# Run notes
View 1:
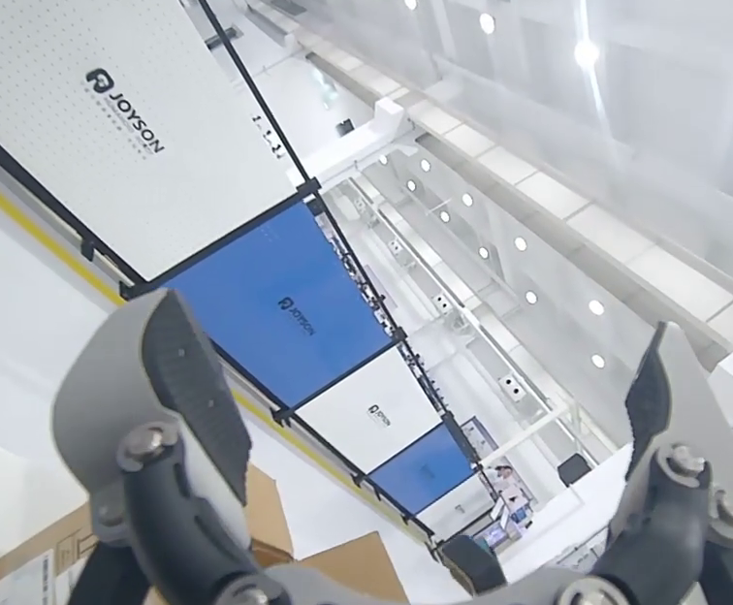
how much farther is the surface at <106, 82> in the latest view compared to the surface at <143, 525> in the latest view By about 2.00 m.
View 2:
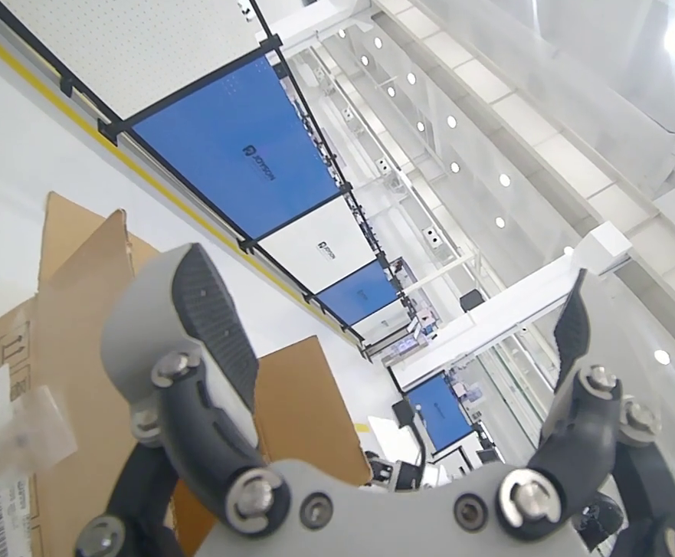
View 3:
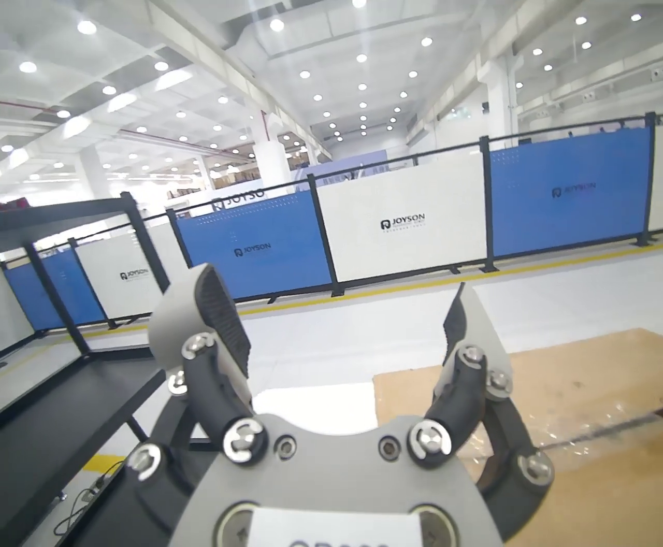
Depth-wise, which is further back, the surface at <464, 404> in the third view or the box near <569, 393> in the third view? Looks like the box near <569, 393> in the third view.
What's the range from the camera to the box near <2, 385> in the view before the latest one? 0.30 m.
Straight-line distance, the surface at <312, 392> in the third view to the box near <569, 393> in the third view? Best guess: 0.42 m.
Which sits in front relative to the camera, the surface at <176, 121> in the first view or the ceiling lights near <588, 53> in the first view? The surface at <176, 121> in the first view is closest.
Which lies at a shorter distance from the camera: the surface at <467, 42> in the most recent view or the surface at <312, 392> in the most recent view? The surface at <312, 392> in the most recent view, I think.
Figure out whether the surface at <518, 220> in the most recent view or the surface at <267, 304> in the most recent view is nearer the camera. The surface at <518, 220> in the most recent view is nearer.
